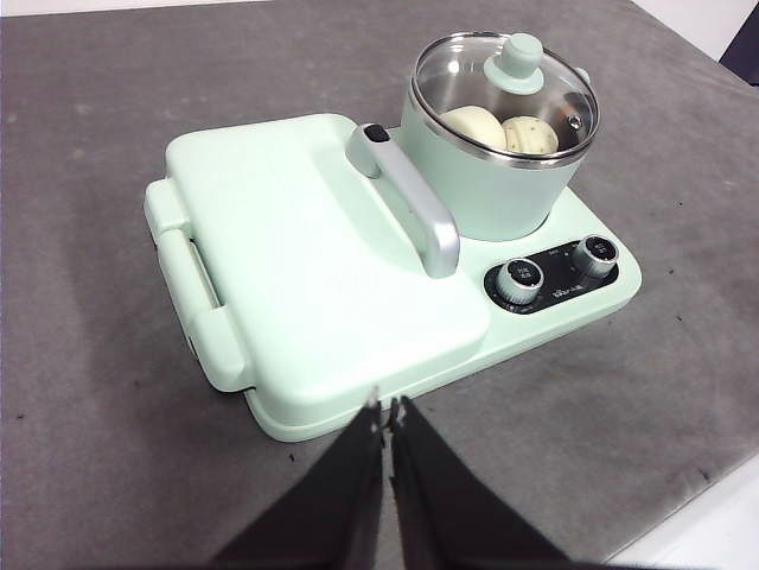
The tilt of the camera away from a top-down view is 39 degrees.
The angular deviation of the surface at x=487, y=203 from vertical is 2 degrees.
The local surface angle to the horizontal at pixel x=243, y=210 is 1 degree.
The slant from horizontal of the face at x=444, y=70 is 41 degrees.
